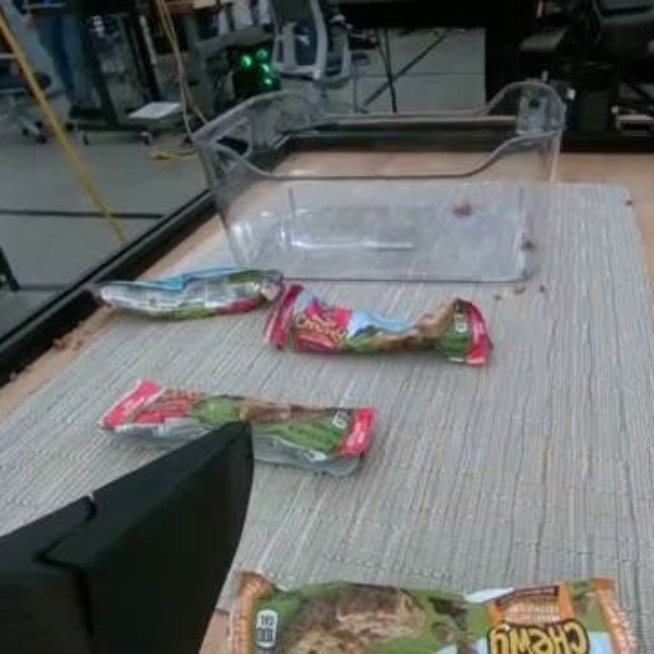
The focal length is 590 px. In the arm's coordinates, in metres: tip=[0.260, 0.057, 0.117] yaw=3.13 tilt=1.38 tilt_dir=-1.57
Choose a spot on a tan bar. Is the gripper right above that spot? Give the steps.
Tan bar: at (418, 616)
Where the gripper would land: below the picture
Error right in the picture ≈ -0.011 m
Error up in the picture ≈ 0.036 m
Picture right, in the arm's axes = (cos(yaw), sin(yaw)) = (cos(3.13), sin(3.13)) = (-1.000, 0.012)
Picture up, in the arm's axes = (-sin(yaw), cos(yaw)) = (-0.012, -1.000)
Move = error right × picture right + error up × picture up = -0.011 × (-1.000, 0.012) + 0.036 × (-0.012, -1.000) = (0.011, -0.036) m
New position = tip + move = (0.260, 0.057) + (0.011, -0.036) = (0.271, 0.021) m
Distance to move = √(0.011² + (-0.036)²) = 0.038 m
Lined up (within 0.02 m)? 0.038 ≥ 0.02, so no
